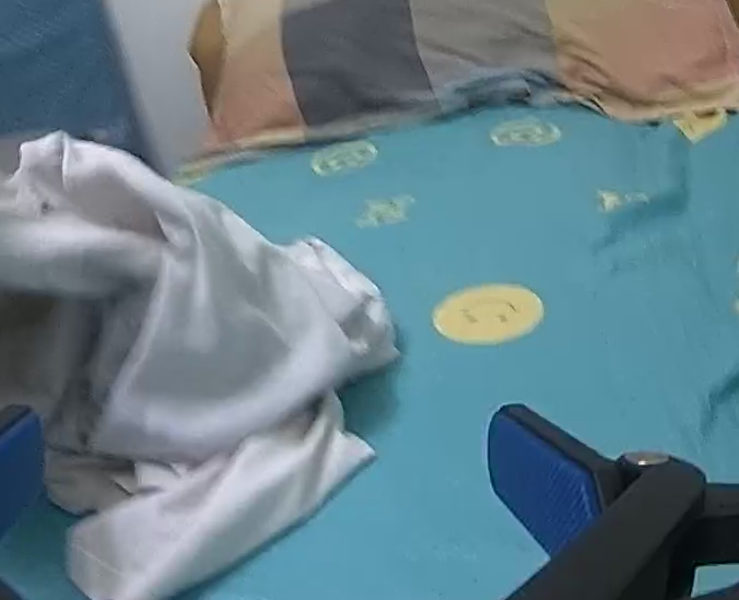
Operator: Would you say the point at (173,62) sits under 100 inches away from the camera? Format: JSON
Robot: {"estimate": true}
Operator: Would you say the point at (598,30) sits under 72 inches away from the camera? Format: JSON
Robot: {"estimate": true}
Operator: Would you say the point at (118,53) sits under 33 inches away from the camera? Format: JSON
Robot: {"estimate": false}
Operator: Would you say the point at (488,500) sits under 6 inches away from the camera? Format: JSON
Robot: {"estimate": false}
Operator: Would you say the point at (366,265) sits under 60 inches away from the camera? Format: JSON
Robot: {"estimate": true}
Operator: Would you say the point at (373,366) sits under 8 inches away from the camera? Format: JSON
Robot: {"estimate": false}
